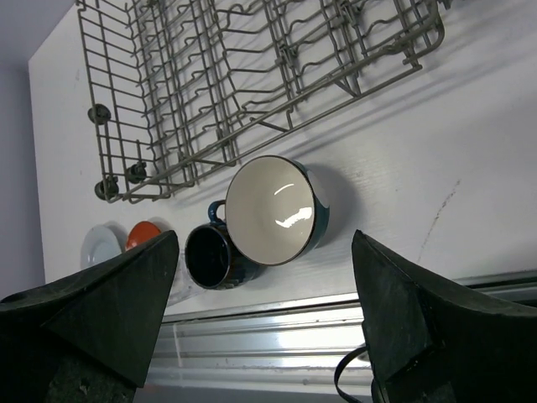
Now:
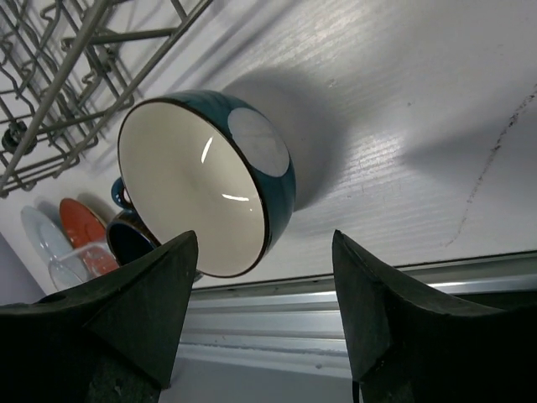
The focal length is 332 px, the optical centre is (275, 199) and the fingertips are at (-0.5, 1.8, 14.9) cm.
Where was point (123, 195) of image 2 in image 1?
[216, 211]
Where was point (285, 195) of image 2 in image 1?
[323, 222]
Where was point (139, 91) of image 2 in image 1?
[240, 161]
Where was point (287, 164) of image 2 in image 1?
[328, 205]
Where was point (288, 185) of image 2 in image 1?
[326, 217]
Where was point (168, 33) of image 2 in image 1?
[282, 130]
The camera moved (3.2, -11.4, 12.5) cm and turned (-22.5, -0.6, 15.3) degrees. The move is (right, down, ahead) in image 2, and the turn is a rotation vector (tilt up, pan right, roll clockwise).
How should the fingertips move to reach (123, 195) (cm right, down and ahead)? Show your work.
Same point in image 1: (216, 211)
Lens distortion: small
With the camera's turn undone = (216, 211) rotated by (22.5, 0.6, -15.3) degrees = (204, 93)
Shift in y = 93 − 195 = -102 px
Pixels from centre = 93 − 199 = -106 px
Depth = (focal length × move down − pixels from centre × move ahead) / shift = (332 × (-11.4) − (-106) × 12.5) / (-102) = (-3784.8 − (-1325)) / (-102) = -2459.8 / (-102) = 24.1 cm
Right of the camera = (x − centre x) × depth / focal length = (123 − 275) × 24.1 / 332 = -11.0 cm
Down from the camera = (y − centre y) × depth / focal length = (195 − 199) × 24.1 / 332 = -0.3 cm
Offset = (right, down, depth) − fingertips = (-11.0, -0.3, 24.1) − (-0.5, 1.8, 14.9) = (-10.5, -2.1, 9.2) cm
Is that point where the fingertips would close? no
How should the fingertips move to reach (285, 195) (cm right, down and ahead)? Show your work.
Same point in image 1: (323, 222)
Lens distortion: small
With the camera's turn undone = (323, 222) rotated by (22.5, 0.6, -15.3) degrees = (316, 74)
Shift in y = 74 − 195 = -121 px
Pixels from centre = 74 − 199 = -125 px
Depth = (focal length × move down − pixels from centre × move ahead) / shift = (332 × (-11.4) − (-125) × 12.5) / (-121) = (-3784.8 − (-1562.5)) / (-121) = -2222.3 / (-121) = 18.4 cm
Right of the camera = (x − centre x) × depth / focal length = (285 − 275) × 18.4 / 332 = 0.6 cm
Down from the camera = (y − centre y) × depth / focal length = (195 − 199) × 18.4 / 332 = -0.2 cm
Offset = (right, down, depth) − fingertips = (0.6, -0.2, 18.4) − (-0.5, 1.8, 14.9) = (1.1, -2.0, 3.5) cm
Is that point where the fingertips would close? no
